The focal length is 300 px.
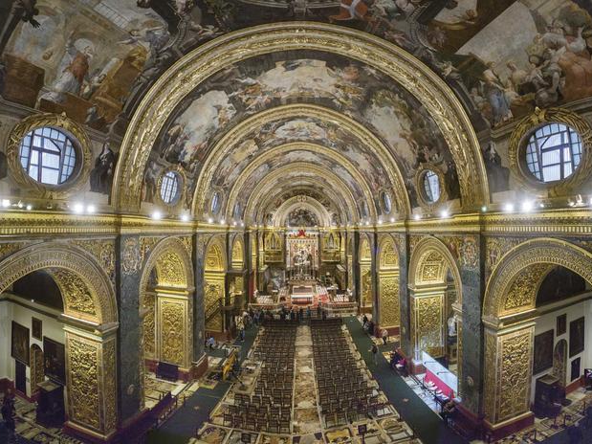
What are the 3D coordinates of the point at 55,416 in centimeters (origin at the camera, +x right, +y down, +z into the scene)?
(-901, 731, 1126)

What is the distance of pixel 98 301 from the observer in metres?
9.77

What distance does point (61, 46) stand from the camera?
7032mm

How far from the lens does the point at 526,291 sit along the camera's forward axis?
1026 centimetres

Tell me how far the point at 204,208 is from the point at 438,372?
15.1 m

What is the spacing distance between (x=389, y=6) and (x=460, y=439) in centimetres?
1411

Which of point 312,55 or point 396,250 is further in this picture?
point 396,250

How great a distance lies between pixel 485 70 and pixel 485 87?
22.6 inches

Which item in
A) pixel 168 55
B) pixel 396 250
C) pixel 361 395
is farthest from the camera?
pixel 396 250

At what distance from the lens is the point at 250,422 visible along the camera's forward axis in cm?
1168

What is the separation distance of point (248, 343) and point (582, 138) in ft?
66.3

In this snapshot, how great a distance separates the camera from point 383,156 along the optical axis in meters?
15.8

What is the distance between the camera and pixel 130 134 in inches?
399

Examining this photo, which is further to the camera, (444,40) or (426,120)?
(426,120)

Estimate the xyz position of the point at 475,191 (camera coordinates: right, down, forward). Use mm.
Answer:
(6442, -1080, 10506)

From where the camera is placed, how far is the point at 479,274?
1050 centimetres

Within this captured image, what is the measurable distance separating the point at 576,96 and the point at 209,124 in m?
12.7

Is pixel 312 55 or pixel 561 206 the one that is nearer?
pixel 561 206

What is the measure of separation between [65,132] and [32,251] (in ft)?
10.9

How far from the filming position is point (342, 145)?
2000 centimetres

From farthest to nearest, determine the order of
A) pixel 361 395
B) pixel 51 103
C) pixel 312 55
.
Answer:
pixel 361 395 > pixel 312 55 > pixel 51 103

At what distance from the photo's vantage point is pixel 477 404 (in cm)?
1051

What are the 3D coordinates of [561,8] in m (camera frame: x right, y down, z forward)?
(5.61, -4.51, 6.17)
